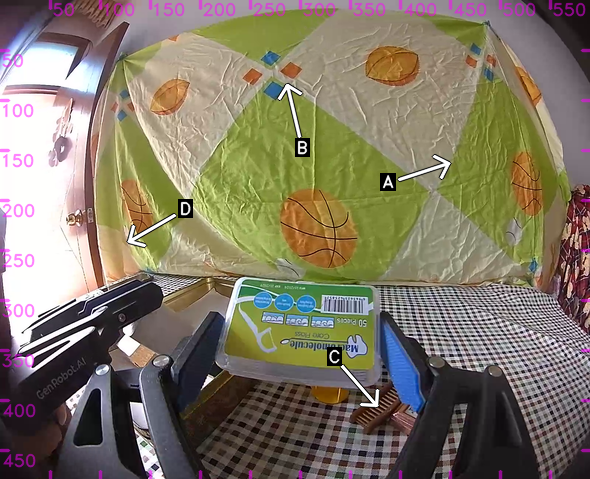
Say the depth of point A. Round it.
36 cm
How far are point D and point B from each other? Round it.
61 cm
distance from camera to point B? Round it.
38 cm
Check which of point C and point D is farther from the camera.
Point D
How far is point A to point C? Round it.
45 cm
